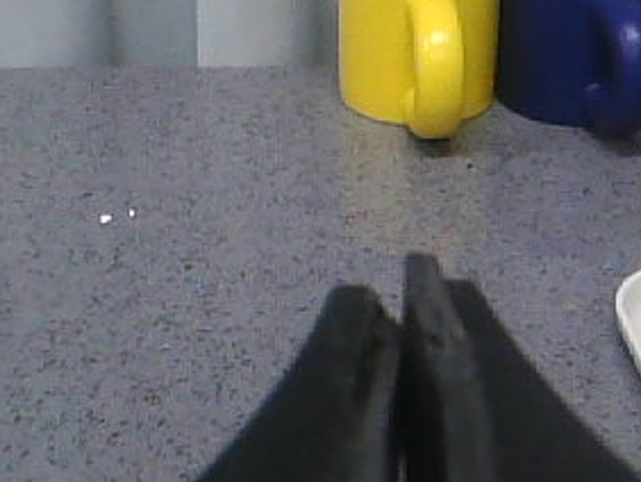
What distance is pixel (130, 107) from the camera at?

approx. 617mm

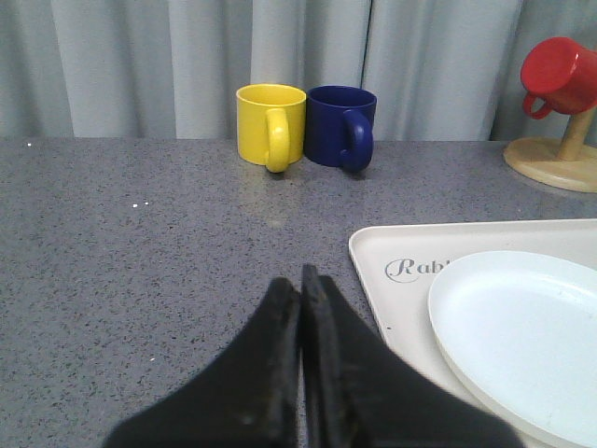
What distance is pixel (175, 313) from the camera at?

approx. 348mm

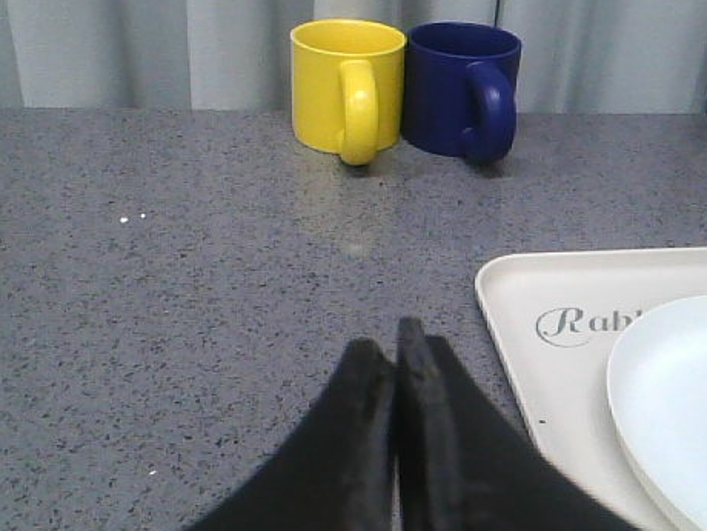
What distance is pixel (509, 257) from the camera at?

approx. 437mm

